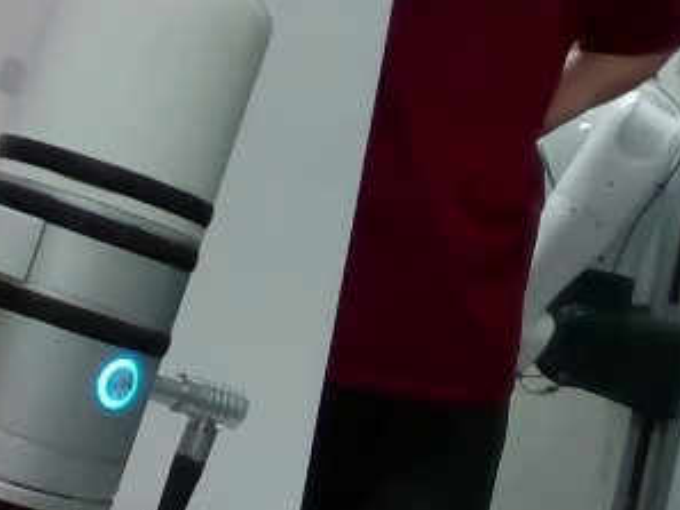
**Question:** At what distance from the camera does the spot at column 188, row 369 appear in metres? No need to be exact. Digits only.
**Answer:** 0.8

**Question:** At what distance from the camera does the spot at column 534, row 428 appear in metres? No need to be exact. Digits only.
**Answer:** 2.7

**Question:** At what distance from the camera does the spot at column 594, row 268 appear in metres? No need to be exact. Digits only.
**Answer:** 2.0

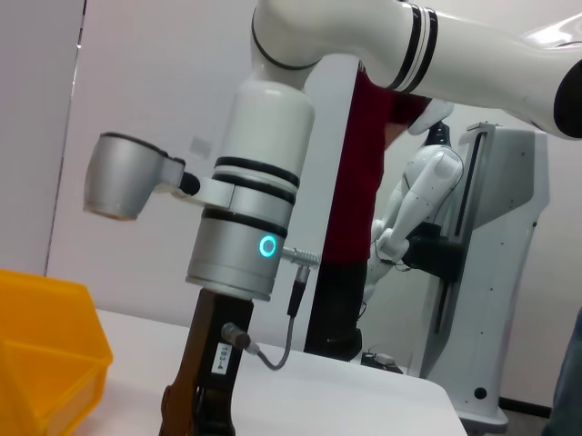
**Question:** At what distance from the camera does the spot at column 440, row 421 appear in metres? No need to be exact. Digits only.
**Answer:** 0.6

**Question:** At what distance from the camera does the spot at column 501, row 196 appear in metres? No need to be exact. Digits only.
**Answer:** 1.9

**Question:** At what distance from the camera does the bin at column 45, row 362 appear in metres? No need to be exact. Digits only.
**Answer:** 0.5

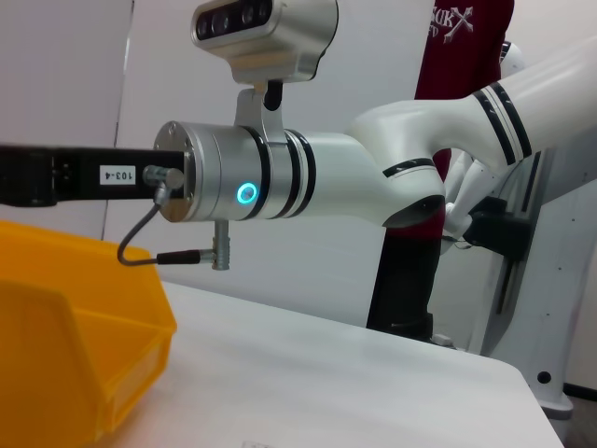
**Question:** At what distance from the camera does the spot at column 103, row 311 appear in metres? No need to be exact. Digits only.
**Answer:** 0.5

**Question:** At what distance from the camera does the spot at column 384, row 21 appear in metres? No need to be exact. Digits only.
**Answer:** 0.8

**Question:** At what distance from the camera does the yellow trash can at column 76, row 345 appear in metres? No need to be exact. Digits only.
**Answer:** 0.3

